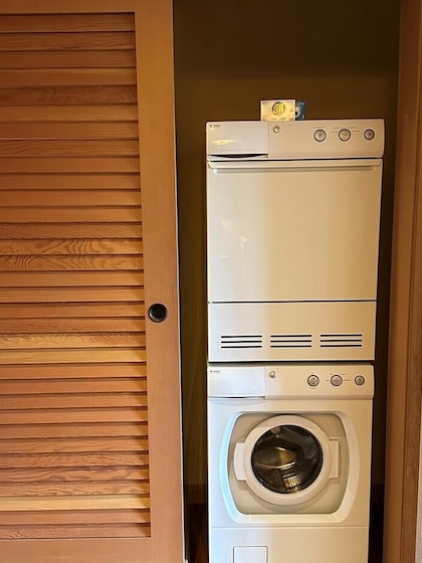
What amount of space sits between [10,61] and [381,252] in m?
1.47

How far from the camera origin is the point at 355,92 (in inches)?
88.8

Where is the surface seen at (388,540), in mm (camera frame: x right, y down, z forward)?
(578, 844, 1893)

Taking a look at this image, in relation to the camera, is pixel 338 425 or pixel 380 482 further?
pixel 380 482

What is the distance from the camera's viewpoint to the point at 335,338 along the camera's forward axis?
1.83m

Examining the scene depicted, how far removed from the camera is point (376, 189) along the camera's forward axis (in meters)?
1.76

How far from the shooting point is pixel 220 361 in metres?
1.85

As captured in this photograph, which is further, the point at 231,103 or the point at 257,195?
the point at 231,103

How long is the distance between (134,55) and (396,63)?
1.11m

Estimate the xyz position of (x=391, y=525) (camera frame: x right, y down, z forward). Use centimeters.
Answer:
(58, 78, 186)

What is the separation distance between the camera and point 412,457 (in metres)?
1.73

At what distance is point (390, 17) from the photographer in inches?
87.8

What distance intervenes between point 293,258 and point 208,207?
0.99 feet

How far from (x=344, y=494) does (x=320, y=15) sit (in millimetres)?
1727

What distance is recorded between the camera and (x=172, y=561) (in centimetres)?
181

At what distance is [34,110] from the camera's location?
1637 millimetres

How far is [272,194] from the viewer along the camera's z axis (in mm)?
1762

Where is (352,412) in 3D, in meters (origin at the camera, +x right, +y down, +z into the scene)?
(0.45, 0.42, 1.85)

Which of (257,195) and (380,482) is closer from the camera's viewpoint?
(257,195)

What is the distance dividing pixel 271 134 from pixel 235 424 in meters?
0.92

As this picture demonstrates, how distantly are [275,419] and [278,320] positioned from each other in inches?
13.1
